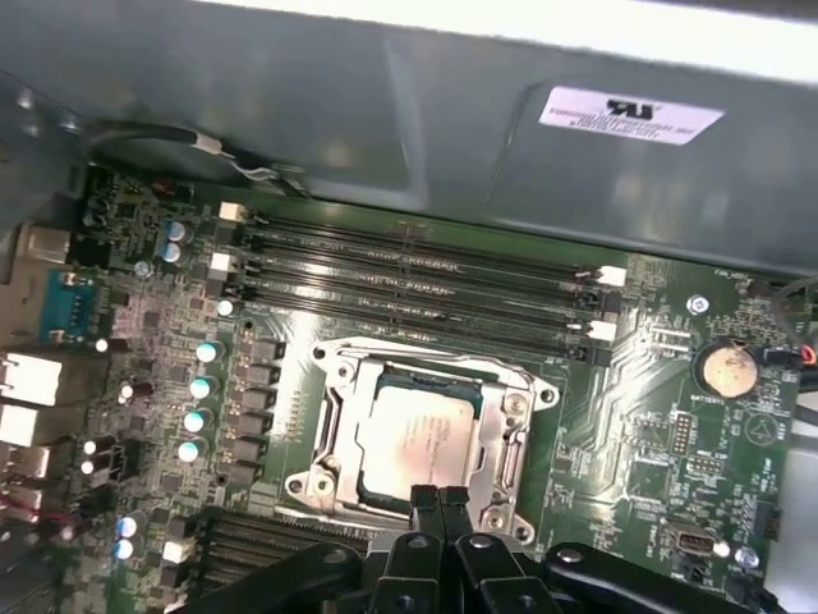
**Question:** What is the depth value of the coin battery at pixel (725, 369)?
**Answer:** 19.4cm.

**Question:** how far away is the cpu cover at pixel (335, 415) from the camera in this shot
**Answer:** 20.4cm.

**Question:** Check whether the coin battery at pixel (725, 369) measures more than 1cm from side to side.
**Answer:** Yep.

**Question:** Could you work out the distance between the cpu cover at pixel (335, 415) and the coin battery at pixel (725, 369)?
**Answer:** 15.3cm.

